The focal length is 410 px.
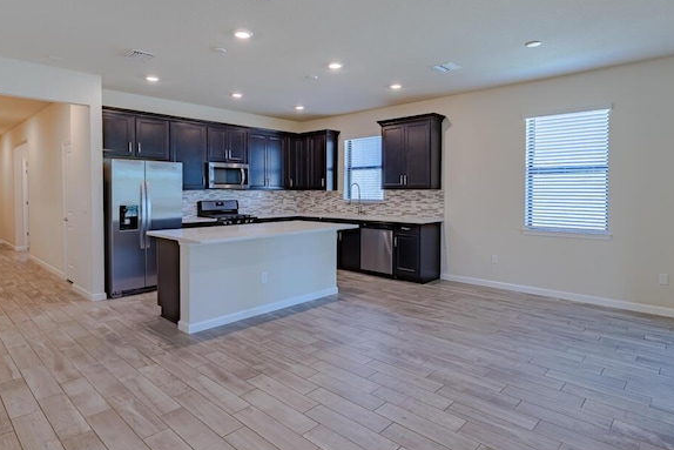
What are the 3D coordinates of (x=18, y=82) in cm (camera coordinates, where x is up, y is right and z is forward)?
(153, -343, 438)

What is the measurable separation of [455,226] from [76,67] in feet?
17.4

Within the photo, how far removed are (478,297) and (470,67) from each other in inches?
109

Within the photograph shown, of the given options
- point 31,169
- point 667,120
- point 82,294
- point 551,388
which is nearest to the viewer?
point 551,388

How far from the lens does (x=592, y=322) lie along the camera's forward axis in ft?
14.1

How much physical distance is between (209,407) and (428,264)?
4.14m

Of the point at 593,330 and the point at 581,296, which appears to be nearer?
the point at 593,330

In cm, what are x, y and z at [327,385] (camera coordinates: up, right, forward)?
(-113, -7, 290)

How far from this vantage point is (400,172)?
643cm

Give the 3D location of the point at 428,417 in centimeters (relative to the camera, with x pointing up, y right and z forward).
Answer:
(-116, 55, 250)

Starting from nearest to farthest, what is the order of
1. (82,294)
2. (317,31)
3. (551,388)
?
(551,388) < (317,31) < (82,294)

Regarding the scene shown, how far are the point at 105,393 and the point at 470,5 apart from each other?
12.5 feet

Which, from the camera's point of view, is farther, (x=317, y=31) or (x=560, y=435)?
(x=317, y=31)

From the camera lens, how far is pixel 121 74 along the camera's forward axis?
16.1 ft

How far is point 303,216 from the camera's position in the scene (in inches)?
308

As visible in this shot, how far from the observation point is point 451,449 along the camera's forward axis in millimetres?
2196

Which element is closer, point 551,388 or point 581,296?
point 551,388

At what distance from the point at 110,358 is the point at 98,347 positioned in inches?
13.6

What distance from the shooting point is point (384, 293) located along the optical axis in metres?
5.50

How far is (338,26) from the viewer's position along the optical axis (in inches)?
138

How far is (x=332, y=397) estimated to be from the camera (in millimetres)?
2736

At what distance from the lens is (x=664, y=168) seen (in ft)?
14.7

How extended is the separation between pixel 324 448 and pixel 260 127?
20.8 ft
